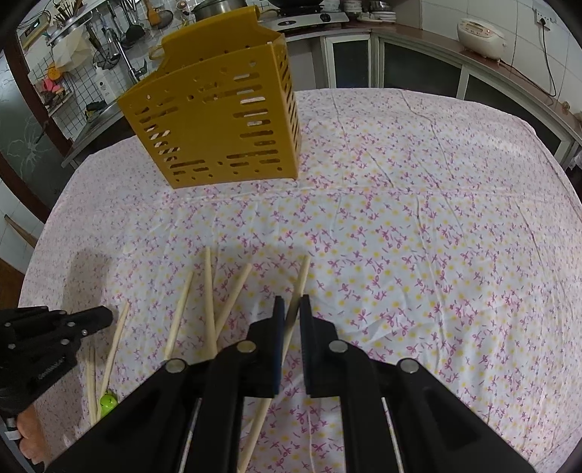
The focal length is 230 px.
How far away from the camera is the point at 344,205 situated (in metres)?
0.194

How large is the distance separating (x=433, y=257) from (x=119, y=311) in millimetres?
283

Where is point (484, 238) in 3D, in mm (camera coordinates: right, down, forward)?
(171, 0, 153)

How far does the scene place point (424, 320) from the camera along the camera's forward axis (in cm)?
13.3

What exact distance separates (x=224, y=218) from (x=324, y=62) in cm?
106.3

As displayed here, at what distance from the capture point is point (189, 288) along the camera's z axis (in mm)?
174

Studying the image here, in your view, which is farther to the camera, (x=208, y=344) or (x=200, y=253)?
(x=200, y=253)

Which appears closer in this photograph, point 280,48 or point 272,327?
point 272,327

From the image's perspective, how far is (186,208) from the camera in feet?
0.730

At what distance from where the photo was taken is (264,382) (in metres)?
0.063

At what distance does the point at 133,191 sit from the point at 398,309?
12.89 inches

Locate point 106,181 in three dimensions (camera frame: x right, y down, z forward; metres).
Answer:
(-0.317, -0.097, 0.299)

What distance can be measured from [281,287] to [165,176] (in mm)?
186

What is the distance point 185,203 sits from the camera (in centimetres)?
22.8

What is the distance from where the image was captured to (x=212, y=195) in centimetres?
22.8

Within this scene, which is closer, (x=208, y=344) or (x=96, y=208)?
(x=208, y=344)

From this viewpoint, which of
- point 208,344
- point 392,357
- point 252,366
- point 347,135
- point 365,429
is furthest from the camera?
point 347,135

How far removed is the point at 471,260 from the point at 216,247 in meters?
0.215

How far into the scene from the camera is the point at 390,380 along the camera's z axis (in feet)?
0.202

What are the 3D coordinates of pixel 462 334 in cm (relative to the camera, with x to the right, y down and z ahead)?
(12.1, 6.8, 12.0)

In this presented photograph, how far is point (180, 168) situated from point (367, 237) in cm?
19.7

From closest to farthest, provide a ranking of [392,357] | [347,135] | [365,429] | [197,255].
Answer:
1. [365,429]
2. [392,357]
3. [197,255]
4. [347,135]

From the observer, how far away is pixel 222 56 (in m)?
0.121
